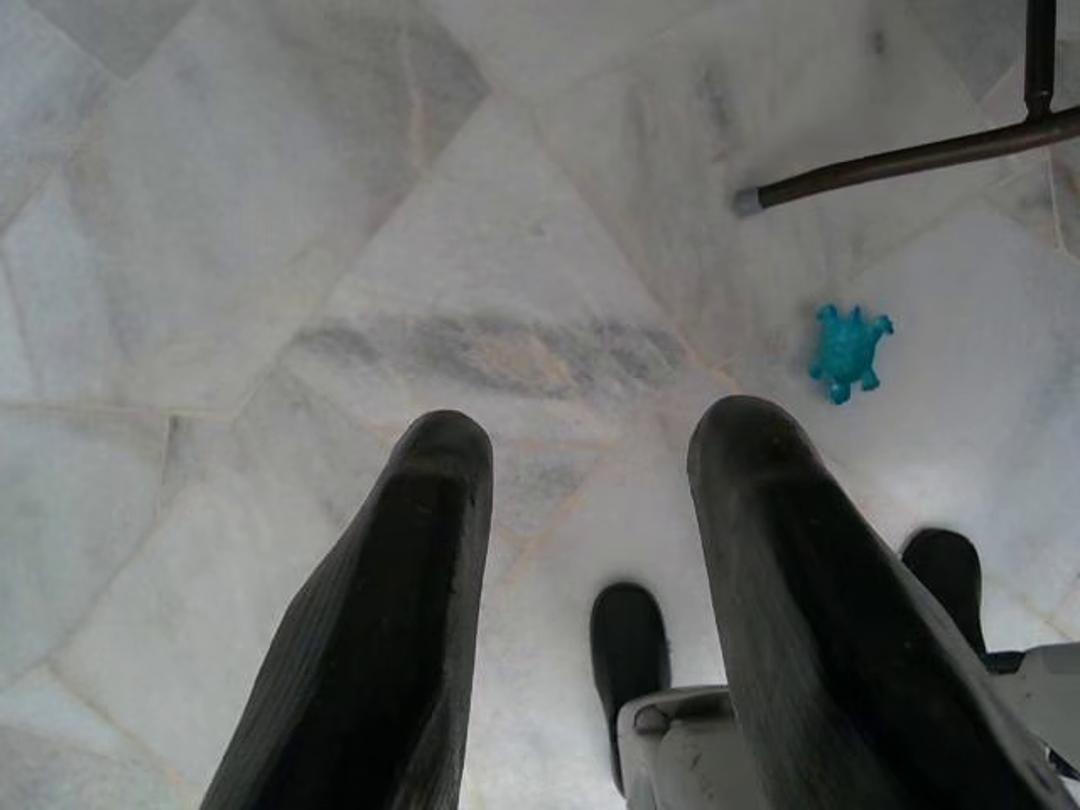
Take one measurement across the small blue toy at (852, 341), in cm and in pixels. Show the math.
Actual span ≈ 8.6 cm
Endpoints: (845, 400), (857, 308)
Span in the image = sqrt((857 - 845)^2 + (400 - 308)^2) = 93 px
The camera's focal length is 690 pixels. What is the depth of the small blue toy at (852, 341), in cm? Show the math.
Depth = focal length * actual span / span in the image = 690 * 8.6 / 93 = 63.8 cm
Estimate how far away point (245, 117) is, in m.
0.71
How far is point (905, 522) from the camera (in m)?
0.64
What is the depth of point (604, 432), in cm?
65.5
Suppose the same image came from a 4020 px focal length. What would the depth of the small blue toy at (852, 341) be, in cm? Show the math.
Depth = focal length * actual span / span in the image = 4020 * 8.6 / 93 = 371.7 cm
